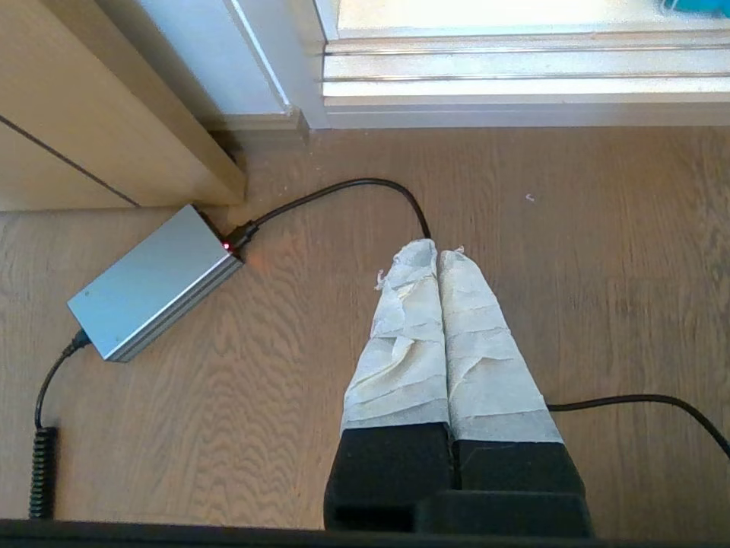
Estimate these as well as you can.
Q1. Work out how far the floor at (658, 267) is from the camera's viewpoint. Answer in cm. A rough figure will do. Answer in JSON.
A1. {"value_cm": 66}

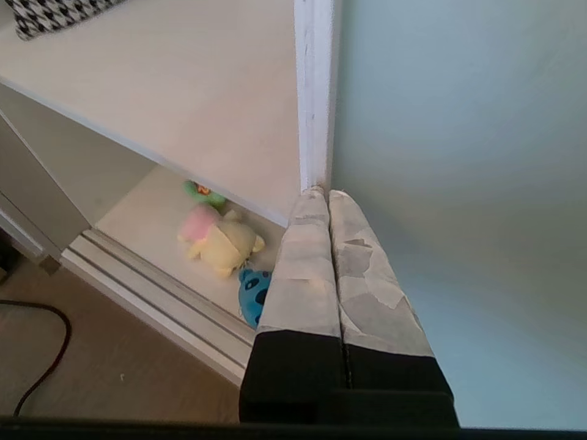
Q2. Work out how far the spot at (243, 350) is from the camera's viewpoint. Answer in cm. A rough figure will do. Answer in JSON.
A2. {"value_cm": 78}

